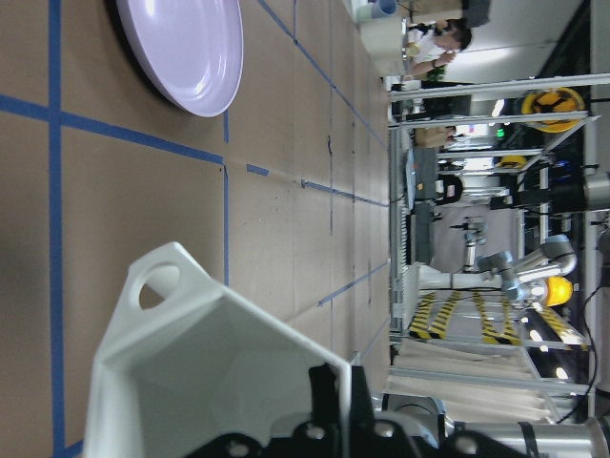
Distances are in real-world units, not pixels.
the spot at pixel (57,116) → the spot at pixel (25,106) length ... 1.0 in
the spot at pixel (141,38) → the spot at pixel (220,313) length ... 11.2 in
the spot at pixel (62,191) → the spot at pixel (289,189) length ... 17.7 in
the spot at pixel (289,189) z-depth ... 28.7 in
